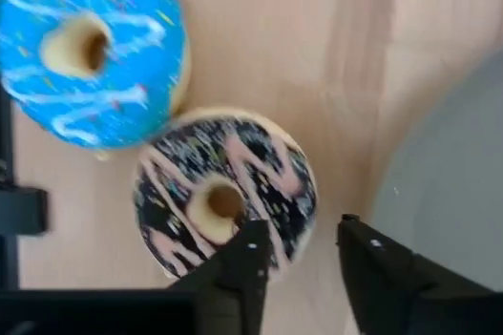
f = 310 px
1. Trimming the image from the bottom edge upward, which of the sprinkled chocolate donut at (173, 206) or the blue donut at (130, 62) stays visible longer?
The blue donut.
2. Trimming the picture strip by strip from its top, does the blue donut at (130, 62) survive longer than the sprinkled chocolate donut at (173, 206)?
No.
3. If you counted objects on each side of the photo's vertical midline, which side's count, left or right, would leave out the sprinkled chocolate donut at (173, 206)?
Right.
